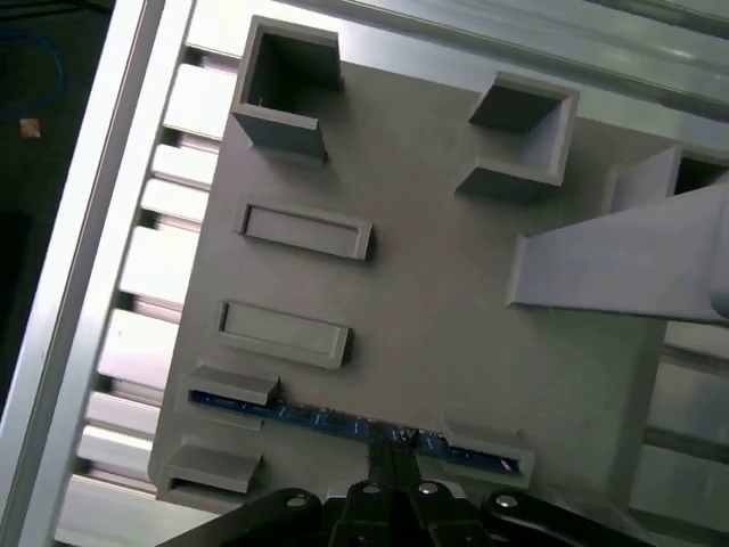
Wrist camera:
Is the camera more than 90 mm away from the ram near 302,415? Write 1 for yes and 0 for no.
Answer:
1
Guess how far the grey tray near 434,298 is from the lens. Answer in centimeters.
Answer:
20.4 cm
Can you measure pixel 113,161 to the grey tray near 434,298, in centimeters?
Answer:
16.3 cm
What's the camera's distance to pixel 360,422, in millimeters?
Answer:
196 mm
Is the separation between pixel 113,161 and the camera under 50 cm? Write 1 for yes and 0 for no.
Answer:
1
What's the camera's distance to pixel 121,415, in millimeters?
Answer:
208 mm
